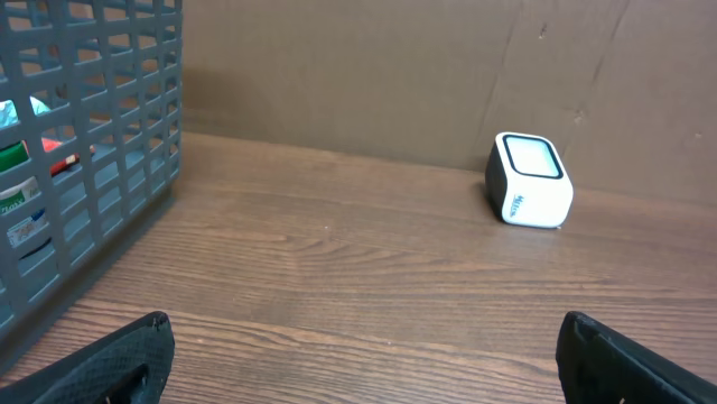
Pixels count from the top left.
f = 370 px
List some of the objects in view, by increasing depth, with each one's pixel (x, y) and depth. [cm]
gray plastic basket: [161, 55], 32.0 cm
white cube device: [527, 182], 46.2 cm

